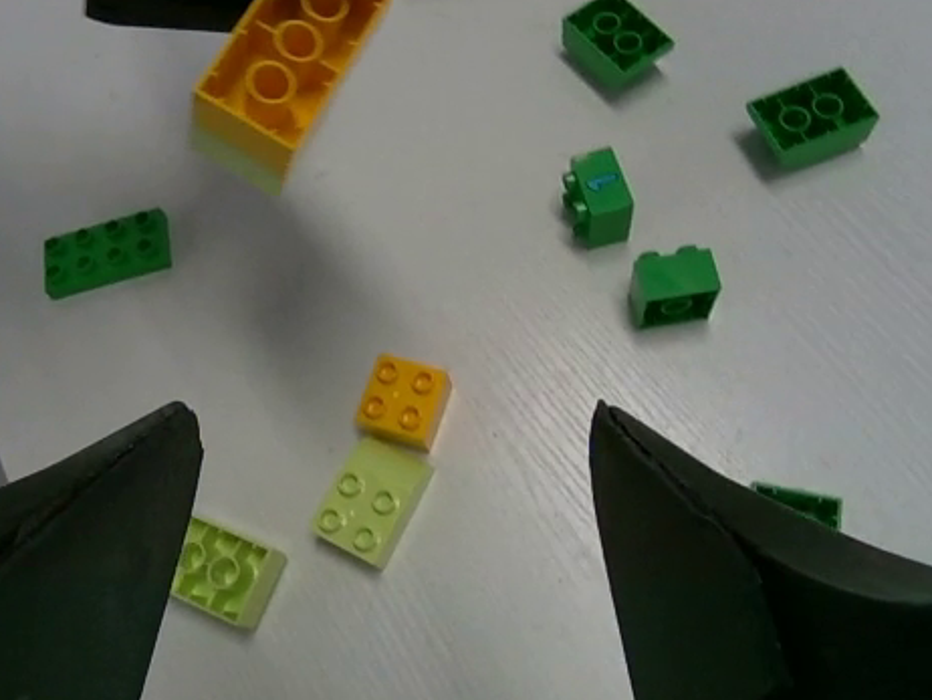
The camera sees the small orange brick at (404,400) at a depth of 0.332 metres.
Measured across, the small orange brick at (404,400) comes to 0.034 metres.
